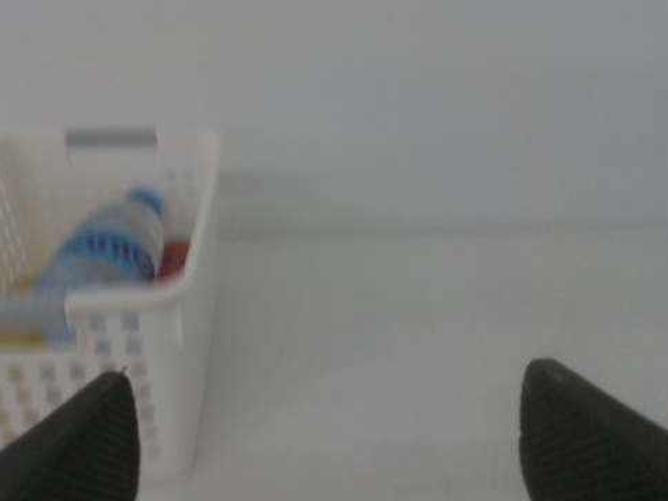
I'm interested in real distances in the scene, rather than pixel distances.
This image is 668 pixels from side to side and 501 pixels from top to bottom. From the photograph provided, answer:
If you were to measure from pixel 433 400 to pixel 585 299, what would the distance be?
18.5 cm

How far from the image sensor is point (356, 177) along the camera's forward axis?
2.113ft

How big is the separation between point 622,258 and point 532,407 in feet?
1.711

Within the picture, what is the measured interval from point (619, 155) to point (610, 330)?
0.242 meters

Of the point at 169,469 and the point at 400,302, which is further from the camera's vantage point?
the point at 400,302

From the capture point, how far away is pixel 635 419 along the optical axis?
9.4cm

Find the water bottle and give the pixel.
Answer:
[109,258]

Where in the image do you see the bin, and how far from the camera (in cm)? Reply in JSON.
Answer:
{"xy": [73, 376], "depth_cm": 31.7}

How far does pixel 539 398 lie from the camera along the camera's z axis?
11.0 cm

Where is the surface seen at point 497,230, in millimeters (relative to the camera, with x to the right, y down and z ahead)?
(163, -20, 635)

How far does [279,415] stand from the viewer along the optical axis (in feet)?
1.349

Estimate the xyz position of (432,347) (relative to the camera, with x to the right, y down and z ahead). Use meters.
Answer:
(0.073, 0.072, 0.473)

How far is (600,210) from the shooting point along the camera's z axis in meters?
0.676

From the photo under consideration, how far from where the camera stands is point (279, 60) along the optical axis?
0.578 meters

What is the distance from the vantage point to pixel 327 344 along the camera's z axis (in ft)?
1.565

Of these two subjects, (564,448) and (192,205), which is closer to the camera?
(564,448)

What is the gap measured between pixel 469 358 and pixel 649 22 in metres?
0.366

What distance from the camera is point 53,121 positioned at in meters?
0.591

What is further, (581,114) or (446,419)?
(581,114)
